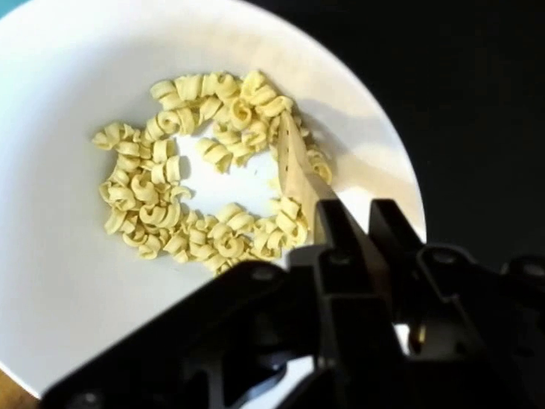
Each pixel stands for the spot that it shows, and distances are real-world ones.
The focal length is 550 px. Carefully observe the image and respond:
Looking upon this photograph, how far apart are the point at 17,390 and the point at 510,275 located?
1734 millimetres

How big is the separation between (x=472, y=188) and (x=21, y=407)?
5.182 ft

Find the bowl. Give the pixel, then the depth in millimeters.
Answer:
(16, 212), 397 millimeters

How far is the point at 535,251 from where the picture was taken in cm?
45.8

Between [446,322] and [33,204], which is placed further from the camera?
[33,204]

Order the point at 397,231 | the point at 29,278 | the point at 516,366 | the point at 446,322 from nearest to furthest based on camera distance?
the point at 516,366 < the point at 446,322 < the point at 397,231 < the point at 29,278

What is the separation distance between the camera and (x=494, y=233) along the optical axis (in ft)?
1.496

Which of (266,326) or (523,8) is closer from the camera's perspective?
(266,326)

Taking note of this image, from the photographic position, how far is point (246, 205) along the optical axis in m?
0.439

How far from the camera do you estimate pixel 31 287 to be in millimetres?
392

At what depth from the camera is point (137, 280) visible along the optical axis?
44.8 cm

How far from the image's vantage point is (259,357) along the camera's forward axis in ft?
0.402

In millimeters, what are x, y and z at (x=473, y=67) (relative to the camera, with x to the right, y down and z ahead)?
(154, -106, 422)

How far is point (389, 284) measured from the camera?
0.474ft

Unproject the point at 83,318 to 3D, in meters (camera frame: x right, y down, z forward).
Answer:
(-0.140, 0.085, 0.405)

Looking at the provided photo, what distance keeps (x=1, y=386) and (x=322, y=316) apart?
174.6 centimetres

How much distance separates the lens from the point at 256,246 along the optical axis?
0.432m

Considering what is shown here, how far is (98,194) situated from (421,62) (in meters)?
0.280
